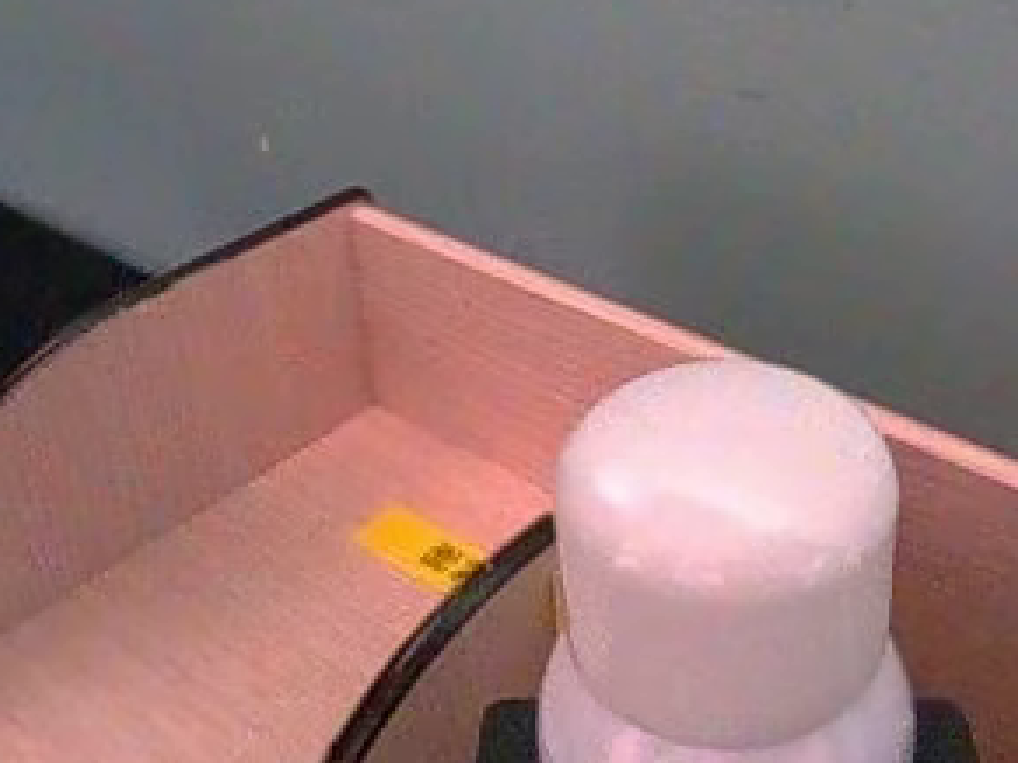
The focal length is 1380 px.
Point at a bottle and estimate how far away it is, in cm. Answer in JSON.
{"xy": [725, 729], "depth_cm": 13.2}
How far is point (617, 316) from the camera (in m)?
0.270
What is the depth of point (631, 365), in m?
0.271
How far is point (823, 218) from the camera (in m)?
0.349
